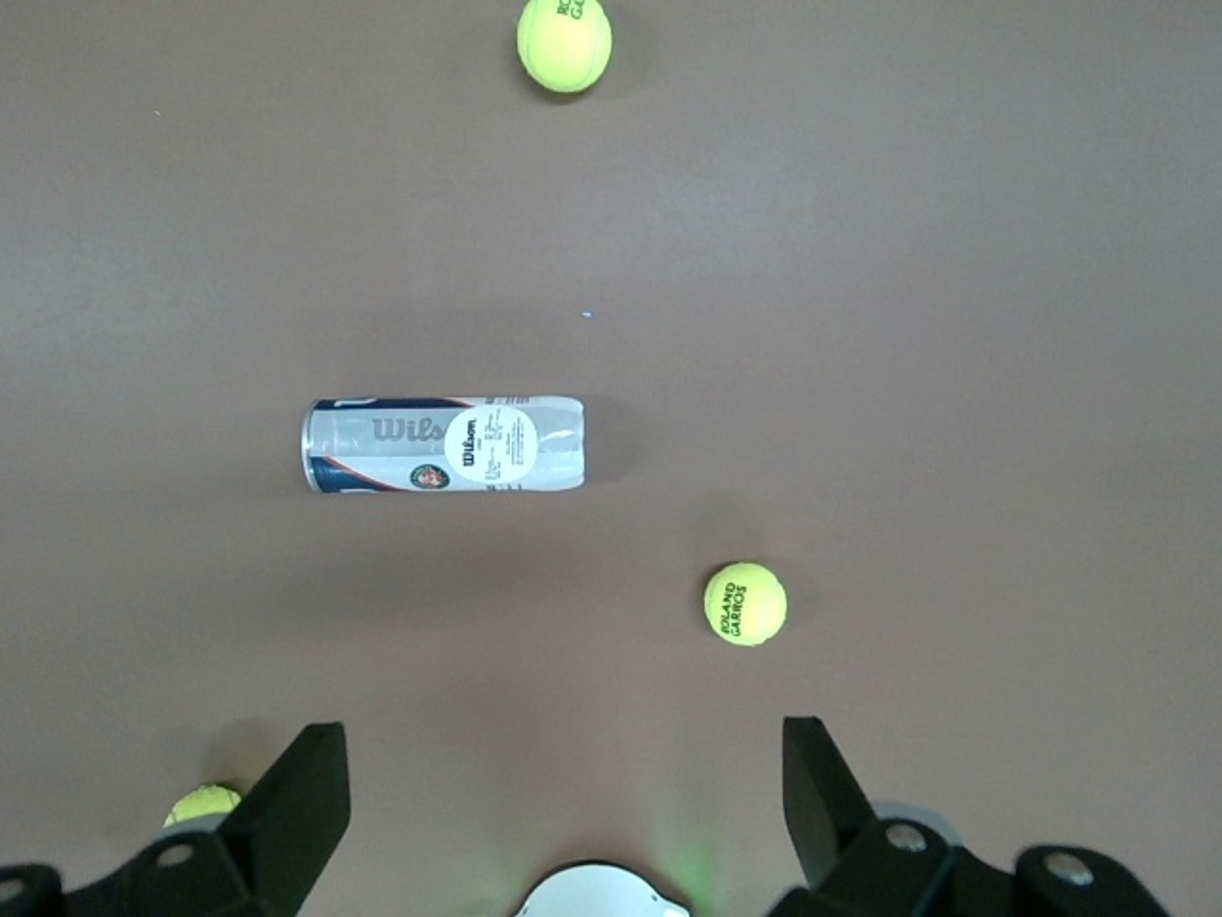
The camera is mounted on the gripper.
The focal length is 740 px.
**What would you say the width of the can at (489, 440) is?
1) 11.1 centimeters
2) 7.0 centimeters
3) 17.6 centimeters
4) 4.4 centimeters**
2)

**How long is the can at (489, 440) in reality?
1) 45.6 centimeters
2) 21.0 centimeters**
2)

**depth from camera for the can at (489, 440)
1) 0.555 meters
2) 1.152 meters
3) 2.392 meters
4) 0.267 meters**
1)

